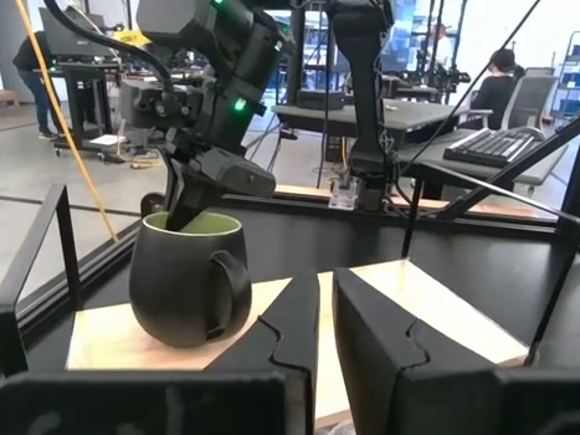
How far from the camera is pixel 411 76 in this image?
3.536 metres

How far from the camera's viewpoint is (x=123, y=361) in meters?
0.343

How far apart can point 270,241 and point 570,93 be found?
456.9cm

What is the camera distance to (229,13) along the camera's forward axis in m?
0.294

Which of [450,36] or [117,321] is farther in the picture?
[450,36]

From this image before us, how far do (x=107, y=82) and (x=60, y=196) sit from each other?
4647mm

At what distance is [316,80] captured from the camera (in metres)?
1.257

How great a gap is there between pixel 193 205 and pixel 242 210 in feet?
1.421

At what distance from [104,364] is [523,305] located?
505 mm

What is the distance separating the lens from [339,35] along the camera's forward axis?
1.908ft

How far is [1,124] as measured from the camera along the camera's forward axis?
5.266m

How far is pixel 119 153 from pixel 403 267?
14.180 ft

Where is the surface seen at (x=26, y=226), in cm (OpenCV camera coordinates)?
(-182.5, 6.4, 276.1)

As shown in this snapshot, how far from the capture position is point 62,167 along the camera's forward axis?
13.350 ft

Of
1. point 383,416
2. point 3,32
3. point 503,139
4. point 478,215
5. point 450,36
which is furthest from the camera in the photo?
point 3,32

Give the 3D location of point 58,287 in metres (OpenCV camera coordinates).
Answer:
(-0.291, 0.088, 0.503)

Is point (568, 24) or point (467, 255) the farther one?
point (568, 24)

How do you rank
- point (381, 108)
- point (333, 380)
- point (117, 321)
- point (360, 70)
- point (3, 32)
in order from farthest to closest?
point (3, 32)
point (381, 108)
point (360, 70)
point (117, 321)
point (333, 380)

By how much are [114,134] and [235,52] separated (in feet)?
15.621

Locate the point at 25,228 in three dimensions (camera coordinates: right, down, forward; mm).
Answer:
(-1820, 72, 2741)

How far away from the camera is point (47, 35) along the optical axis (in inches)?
148.36

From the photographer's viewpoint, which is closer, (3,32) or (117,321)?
(117,321)

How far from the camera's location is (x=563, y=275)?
0.589 m
